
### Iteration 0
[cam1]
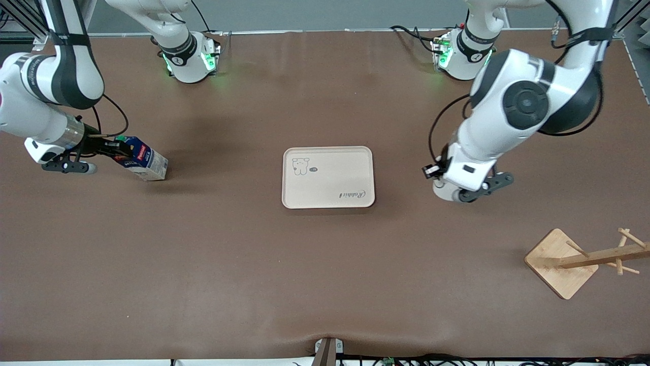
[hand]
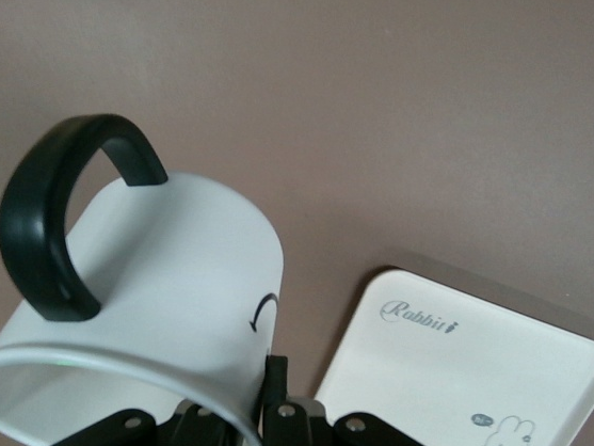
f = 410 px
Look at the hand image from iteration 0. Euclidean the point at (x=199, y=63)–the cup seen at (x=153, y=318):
0.338m

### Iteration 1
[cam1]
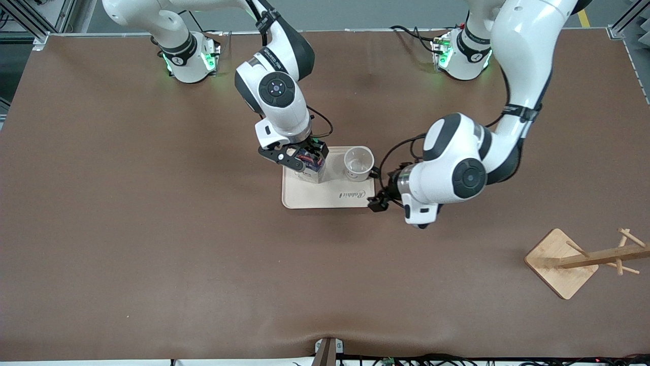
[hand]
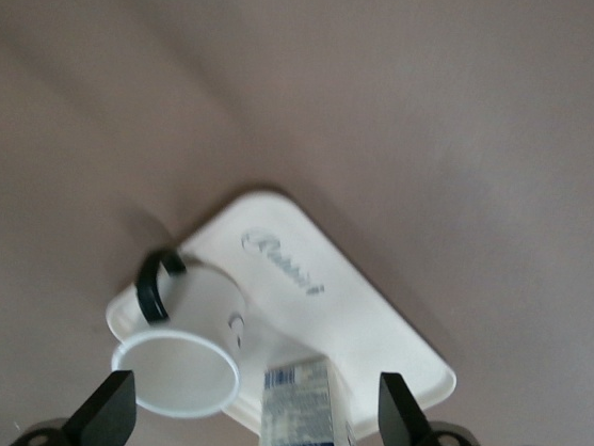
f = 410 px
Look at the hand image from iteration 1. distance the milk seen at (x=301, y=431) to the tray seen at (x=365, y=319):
0.114m
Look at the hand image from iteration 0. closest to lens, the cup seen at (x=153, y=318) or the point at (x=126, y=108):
the cup seen at (x=153, y=318)
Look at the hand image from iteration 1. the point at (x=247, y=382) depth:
0.430m
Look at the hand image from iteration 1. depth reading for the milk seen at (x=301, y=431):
0.332m
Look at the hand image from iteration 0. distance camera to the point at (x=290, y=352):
0.461m
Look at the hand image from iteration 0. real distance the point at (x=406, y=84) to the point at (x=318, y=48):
0.092m
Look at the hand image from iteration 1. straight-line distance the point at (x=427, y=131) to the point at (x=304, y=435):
0.254m
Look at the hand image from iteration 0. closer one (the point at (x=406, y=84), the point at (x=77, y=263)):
the point at (x=77, y=263)
